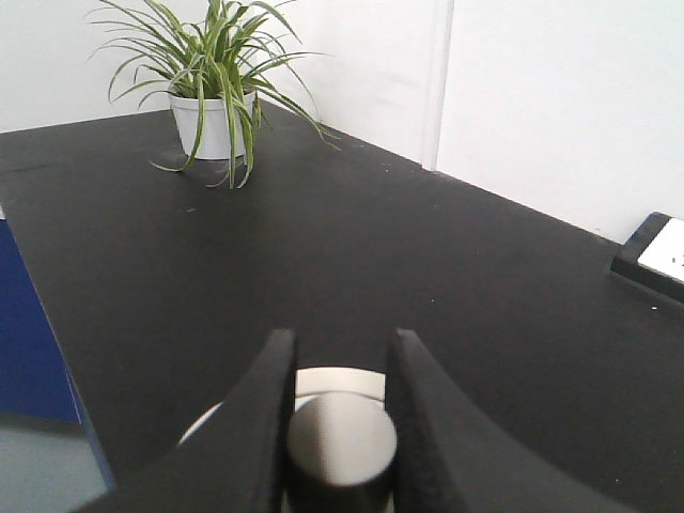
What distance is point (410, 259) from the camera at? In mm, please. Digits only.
759
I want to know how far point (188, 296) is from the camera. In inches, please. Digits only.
26.6
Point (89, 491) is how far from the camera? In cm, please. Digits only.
129.7
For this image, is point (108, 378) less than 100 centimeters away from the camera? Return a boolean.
True
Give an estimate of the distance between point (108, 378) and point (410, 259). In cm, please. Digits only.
41.6
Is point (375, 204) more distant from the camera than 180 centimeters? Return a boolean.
False
